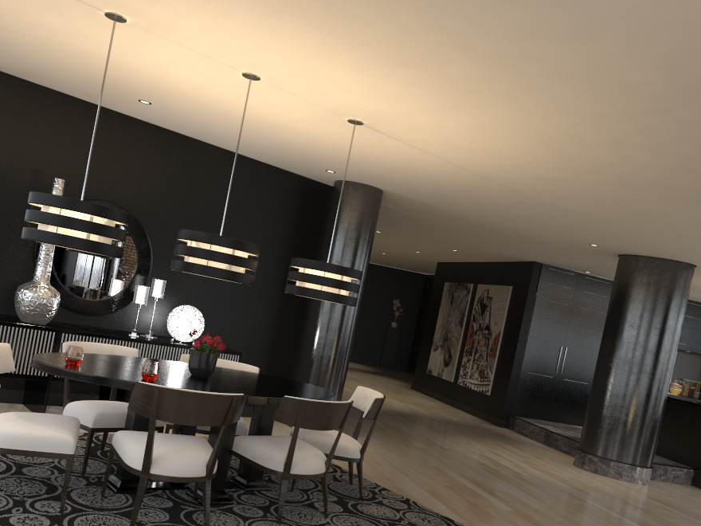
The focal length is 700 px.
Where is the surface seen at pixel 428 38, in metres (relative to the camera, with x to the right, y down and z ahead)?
(0.37, -1.07, 3.50)

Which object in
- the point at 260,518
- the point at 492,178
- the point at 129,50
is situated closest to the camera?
the point at 260,518

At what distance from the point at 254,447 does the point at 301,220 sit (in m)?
3.93

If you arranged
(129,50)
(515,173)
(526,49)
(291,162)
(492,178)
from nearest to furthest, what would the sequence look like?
(526,49) → (129,50) → (515,173) → (492,178) → (291,162)

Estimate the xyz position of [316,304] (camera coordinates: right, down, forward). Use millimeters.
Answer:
(-367, 446, 7626)

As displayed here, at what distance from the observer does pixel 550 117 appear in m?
4.27

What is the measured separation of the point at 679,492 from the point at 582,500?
7.67 ft

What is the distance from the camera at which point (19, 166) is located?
6076mm

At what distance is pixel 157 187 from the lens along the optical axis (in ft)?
22.5

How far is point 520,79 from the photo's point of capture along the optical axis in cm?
377

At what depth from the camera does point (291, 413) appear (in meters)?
4.20

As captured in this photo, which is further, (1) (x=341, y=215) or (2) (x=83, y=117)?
(1) (x=341, y=215)

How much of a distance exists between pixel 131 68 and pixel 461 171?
2.76 meters

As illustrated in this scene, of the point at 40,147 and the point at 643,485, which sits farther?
the point at 643,485

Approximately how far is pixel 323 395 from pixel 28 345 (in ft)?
8.33

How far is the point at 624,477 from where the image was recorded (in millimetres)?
8275

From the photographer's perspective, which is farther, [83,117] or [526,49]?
[83,117]

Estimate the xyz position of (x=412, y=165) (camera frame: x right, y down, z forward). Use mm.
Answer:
(542, -848, 6287)

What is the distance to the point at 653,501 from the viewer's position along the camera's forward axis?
24.1ft

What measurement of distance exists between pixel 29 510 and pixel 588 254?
7.72 m

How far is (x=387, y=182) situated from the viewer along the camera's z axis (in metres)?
7.28

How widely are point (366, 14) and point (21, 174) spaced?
3955mm

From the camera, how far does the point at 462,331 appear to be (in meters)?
13.1
